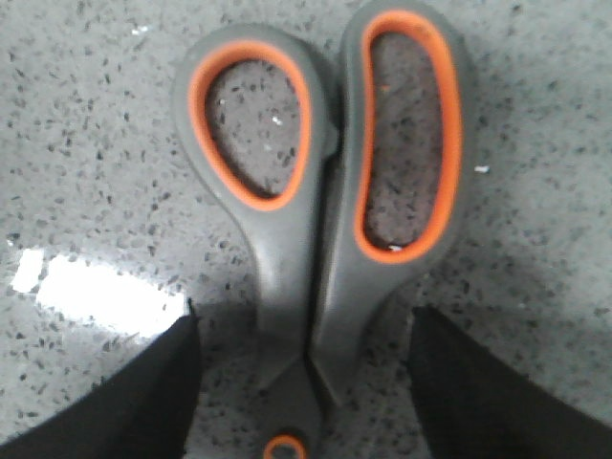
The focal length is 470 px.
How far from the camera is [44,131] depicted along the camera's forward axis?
12.7cm

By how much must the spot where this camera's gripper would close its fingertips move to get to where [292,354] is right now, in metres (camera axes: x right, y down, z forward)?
(-0.005, 0.002, 0.001)

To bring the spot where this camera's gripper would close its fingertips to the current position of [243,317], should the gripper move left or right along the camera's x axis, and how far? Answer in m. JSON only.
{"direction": "left", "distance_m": 0.019}

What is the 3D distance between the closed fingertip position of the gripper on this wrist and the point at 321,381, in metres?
0.010

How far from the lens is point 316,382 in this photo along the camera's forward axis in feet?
0.398

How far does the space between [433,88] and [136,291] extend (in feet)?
0.322

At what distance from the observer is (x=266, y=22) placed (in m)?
0.129

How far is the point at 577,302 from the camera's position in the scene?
5.18 inches

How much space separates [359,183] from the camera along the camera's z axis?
4.68 inches

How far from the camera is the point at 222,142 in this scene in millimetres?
127

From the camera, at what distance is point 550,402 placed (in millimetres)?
74

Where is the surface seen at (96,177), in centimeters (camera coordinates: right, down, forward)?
(-5.8, -1.1, 12.7)

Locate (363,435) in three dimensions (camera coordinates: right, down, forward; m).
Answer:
(0.015, 0.059, 0.128)

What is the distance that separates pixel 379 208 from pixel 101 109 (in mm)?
80

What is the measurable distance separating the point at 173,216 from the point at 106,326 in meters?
0.034

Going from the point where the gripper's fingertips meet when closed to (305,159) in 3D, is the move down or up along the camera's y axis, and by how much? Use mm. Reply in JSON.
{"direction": "up", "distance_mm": 47}

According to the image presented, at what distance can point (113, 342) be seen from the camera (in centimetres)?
12.6

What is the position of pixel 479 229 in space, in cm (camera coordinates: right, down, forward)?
(4.7, 0.3, 13.1)

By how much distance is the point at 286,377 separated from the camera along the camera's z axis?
11.9cm

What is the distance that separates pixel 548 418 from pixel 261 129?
0.093 metres

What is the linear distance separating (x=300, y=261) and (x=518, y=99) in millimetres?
77

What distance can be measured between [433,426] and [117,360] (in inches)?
3.24
